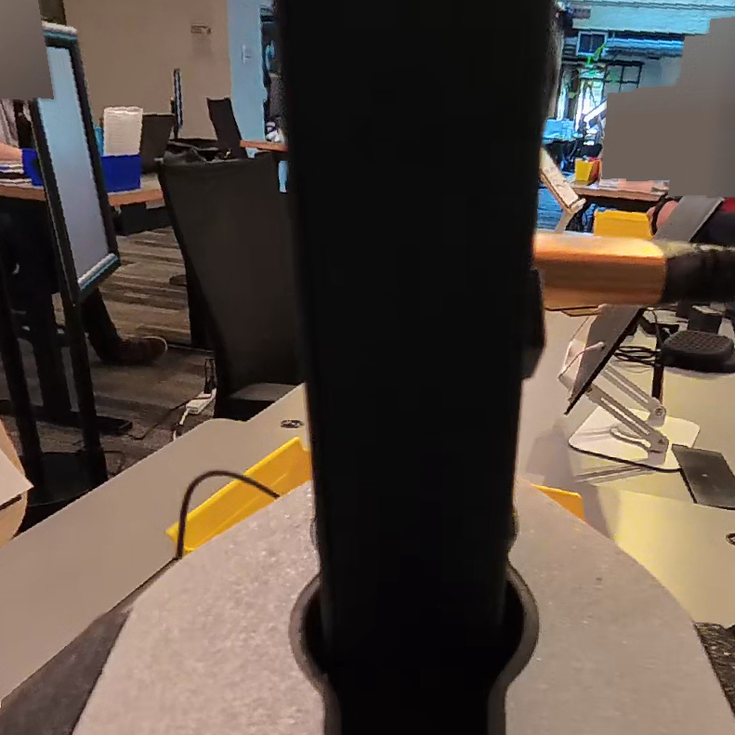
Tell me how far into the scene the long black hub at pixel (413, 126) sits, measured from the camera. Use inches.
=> 2.5 inches
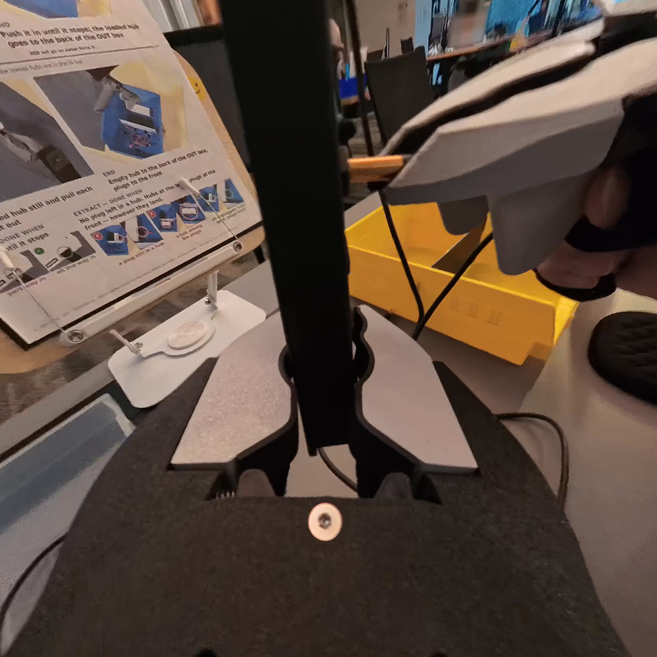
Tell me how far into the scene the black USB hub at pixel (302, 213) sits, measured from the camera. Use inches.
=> 2.7 inches
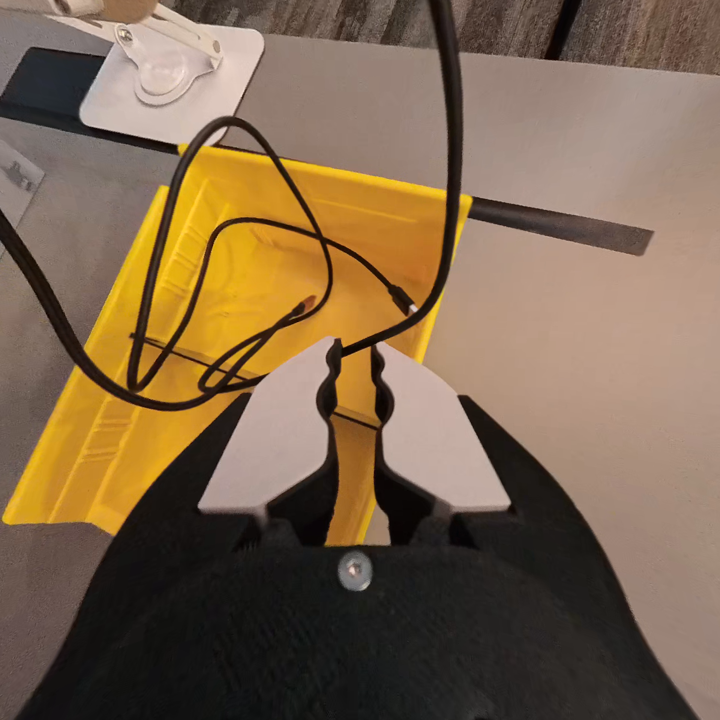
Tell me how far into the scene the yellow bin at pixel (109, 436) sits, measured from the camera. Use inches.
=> 9.0 inches
